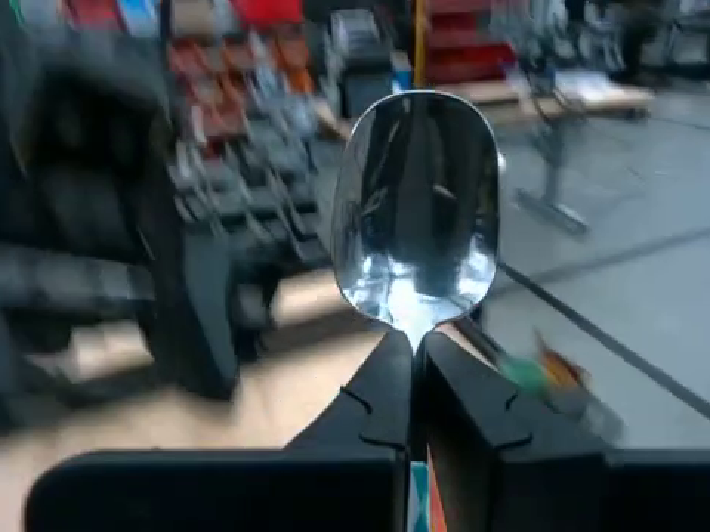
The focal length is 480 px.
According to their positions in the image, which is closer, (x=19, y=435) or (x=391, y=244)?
(x=391, y=244)

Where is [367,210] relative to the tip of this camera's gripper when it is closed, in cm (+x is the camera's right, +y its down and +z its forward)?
(-1.0, -3.2, 0.1)

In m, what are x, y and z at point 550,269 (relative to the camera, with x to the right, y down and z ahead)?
(1.036, 0.019, 2.498)

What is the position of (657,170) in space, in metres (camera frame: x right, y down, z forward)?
(2.383, -0.752, 3.685)

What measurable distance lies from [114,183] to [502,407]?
17.1 centimetres

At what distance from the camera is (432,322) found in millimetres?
106

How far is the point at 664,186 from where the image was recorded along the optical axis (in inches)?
133.32

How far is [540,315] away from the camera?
7.057 ft

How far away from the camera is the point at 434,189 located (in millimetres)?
109

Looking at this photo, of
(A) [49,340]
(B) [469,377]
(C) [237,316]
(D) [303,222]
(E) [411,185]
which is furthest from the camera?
(D) [303,222]

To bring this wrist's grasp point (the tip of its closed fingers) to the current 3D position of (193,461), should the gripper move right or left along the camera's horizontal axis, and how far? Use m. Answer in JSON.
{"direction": "left", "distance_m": 0.025}

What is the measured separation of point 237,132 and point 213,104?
0.149 meters

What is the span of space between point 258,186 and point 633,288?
6.177 ft

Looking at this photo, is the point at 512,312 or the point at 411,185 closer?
the point at 411,185

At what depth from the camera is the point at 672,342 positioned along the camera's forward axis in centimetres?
193.9

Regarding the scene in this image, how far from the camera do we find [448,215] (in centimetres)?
10.9

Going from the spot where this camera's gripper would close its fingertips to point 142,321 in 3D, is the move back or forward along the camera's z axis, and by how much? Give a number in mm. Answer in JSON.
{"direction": "forward", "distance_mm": 77}

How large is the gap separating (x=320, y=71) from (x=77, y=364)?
5.893ft

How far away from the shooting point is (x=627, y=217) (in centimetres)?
299.5

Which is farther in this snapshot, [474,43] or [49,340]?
[474,43]

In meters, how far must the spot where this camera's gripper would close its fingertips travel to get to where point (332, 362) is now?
0.569

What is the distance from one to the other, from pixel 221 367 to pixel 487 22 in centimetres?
506.8

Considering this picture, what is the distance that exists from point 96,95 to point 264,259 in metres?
0.095

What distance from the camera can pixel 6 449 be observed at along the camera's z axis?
0.562 meters

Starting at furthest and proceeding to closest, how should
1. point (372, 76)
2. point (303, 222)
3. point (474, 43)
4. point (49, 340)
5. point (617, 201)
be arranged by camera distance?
point (474, 43)
point (617, 201)
point (303, 222)
point (372, 76)
point (49, 340)

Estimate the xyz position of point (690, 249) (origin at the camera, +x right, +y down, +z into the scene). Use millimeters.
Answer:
(1869, -95, 2600)

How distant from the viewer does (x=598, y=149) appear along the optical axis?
13.710 feet
